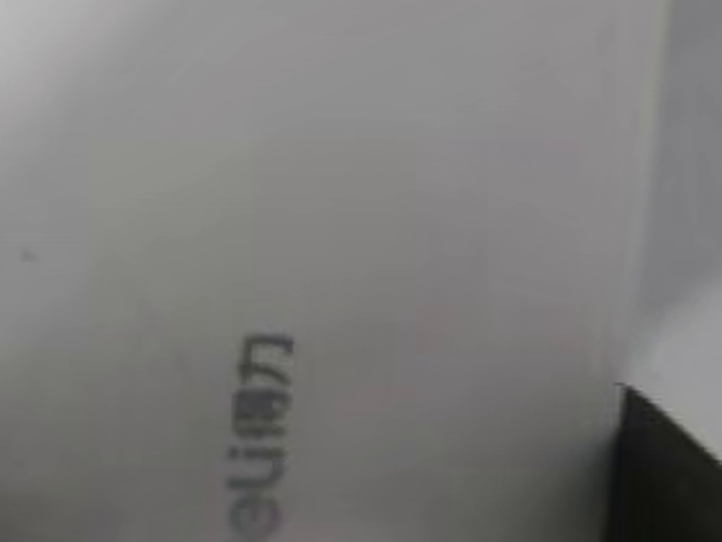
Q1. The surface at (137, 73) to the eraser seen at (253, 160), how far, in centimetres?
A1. approx. 1.2 cm

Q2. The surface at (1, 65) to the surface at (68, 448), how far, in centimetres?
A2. approx. 3.3 cm

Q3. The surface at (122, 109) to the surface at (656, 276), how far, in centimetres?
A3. approx. 8.6 cm

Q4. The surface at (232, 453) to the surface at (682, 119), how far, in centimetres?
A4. approx. 7.7 cm

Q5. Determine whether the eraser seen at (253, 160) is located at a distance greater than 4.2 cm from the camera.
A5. yes

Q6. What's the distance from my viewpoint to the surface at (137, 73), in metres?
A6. approx. 0.099 m

